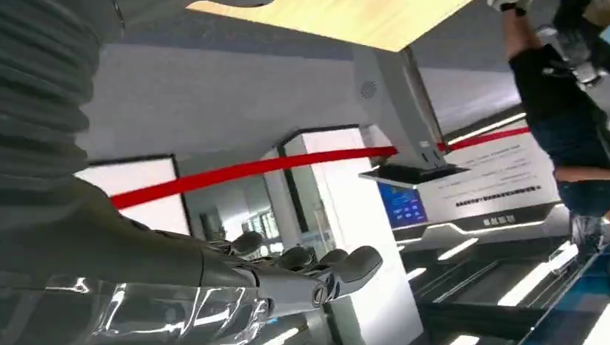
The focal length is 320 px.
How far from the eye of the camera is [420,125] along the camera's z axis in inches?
60.06

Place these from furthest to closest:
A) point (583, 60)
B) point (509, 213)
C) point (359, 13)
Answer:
point (509, 213) → point (583, 60) → point (359, 13)

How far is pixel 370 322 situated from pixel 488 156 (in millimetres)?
4571

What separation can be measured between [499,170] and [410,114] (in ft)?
17.975

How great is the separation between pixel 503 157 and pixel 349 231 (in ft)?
14.021

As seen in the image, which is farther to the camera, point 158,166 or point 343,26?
point 158,166

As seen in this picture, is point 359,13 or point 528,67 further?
point 528,67

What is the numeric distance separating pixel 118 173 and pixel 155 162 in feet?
1.077

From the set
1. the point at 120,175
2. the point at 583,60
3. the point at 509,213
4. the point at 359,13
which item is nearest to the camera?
the point at 359,13

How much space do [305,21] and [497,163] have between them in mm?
6649

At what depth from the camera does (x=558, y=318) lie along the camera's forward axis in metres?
2.602

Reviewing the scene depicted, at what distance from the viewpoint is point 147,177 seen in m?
2.906

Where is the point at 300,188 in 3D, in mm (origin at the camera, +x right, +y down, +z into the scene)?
(-55, 179, 3661)

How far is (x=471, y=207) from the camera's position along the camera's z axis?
246.05 inches

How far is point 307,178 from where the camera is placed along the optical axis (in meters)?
3.524

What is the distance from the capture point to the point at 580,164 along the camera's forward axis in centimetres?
188.1

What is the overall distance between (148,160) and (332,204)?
184.6cm

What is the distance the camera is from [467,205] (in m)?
6.306

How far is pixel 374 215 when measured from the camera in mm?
3629

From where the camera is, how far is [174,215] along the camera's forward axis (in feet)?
9.537

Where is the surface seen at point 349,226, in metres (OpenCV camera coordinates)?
(0.470, 0.570, 3.370)

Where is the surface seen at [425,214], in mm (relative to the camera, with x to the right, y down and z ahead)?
(2571, 905, 6840)

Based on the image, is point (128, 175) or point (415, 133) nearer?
point (415, 133)
